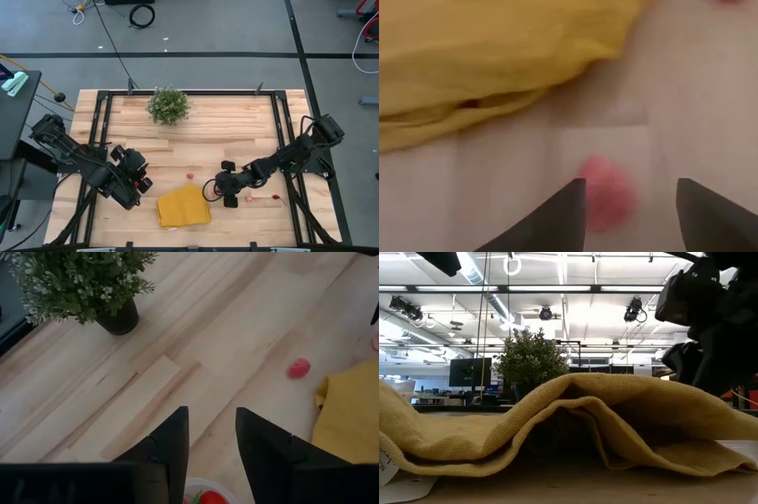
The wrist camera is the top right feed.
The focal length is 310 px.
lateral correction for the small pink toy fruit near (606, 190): left
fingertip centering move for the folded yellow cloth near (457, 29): 3 in left, 2 in up
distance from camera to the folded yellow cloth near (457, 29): 5 in
